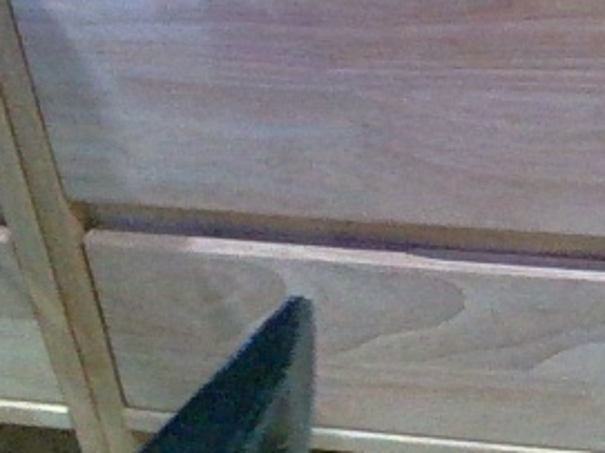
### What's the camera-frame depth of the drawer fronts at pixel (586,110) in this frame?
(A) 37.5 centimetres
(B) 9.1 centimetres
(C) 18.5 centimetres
A

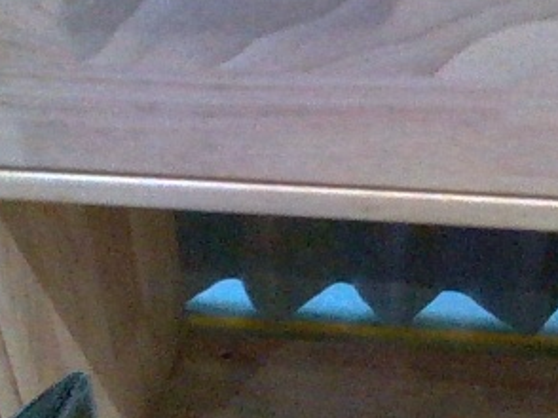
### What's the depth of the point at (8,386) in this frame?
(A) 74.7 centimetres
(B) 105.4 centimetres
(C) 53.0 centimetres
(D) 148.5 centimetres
C

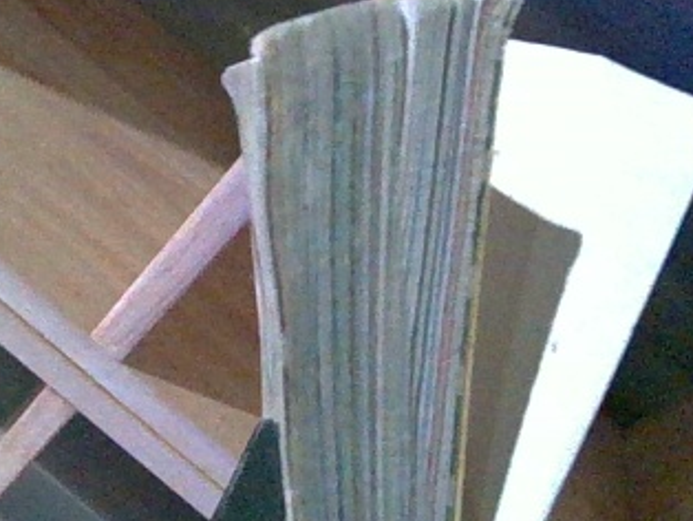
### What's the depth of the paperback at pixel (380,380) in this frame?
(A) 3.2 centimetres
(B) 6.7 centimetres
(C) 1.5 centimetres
B

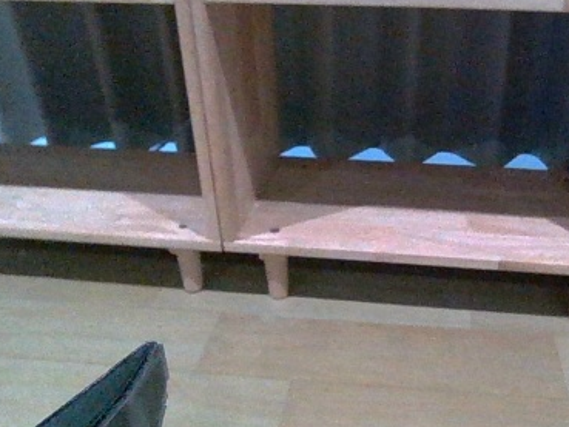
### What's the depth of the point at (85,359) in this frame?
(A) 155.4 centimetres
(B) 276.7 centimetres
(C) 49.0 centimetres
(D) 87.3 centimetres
D

